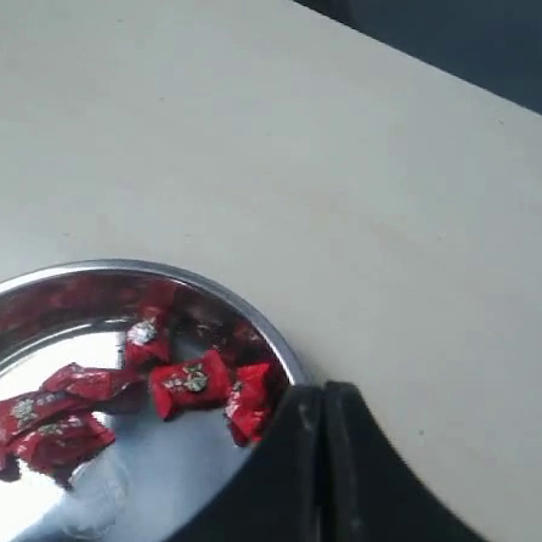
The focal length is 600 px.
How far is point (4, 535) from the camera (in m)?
0.29
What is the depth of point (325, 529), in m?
0.10
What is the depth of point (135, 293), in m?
0.33
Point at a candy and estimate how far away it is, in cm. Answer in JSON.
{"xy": [198, 383], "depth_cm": 31.1}
